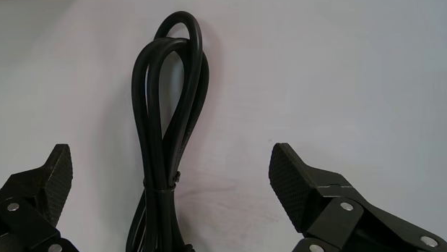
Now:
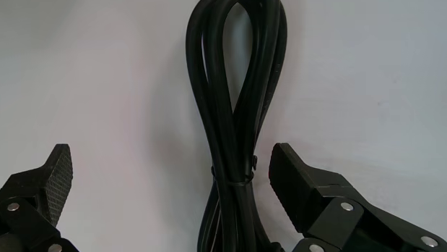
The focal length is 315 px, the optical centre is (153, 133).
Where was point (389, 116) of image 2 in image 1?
hidden
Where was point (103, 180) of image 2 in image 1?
hidden
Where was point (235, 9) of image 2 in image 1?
[172, 55]
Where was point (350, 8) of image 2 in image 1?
[252, 66]
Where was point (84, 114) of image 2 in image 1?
[43, 123]
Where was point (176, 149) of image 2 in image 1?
[118, 160]
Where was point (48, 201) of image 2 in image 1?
on the gripper
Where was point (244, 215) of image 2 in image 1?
[163, 215]
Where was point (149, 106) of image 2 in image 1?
[100, 122]
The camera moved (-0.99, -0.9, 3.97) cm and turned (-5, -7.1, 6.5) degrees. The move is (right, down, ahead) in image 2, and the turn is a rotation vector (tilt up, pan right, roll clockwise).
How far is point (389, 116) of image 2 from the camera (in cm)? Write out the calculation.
Match in image 1: hidden, so can't triangulate
Depth ~ 14.1 cm
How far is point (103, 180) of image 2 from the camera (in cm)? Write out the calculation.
Match in image 1: hidden, so can't triangulate
Depth ~ 22.8 cm
